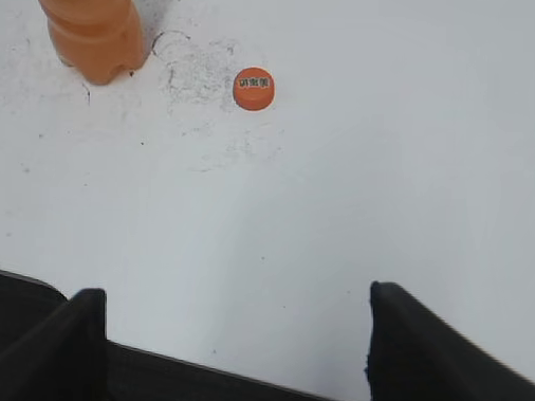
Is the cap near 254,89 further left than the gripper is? no
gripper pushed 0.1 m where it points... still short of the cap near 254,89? yes
